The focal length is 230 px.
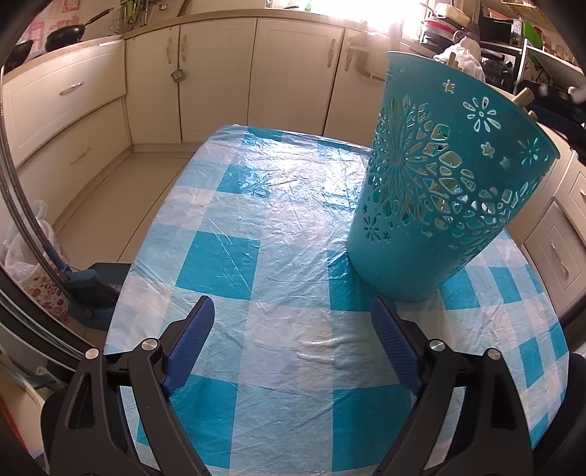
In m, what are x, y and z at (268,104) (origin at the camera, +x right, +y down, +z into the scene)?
(-0.105, -0.617, 0.903)

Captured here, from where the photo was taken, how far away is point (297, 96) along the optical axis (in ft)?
2.846

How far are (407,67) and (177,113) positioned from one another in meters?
1.197

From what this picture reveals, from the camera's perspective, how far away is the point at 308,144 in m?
0.320

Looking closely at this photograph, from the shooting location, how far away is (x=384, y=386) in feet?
0.372

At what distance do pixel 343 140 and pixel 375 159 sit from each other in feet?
3.274

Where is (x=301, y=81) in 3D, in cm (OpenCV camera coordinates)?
(4.7, -68.8, 81.3)

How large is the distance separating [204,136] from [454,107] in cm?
119.7

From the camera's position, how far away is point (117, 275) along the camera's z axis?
546 mm

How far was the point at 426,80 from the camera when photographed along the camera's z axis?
0.228ft

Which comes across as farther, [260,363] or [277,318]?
[277,318]

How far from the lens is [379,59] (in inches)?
24.01

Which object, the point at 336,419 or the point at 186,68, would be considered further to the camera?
the point at 186,68

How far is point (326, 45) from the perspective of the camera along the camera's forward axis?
0.679 meters

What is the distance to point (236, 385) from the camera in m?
0.106

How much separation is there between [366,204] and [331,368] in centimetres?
11.2

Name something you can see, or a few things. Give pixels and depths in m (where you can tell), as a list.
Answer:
- teal perforated basket [440,183]: 0.091 m
- blue-and-white checked table cover [275,220]: 0.204 m
- mop [84,282]

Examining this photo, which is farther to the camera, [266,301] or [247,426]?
[266,301]
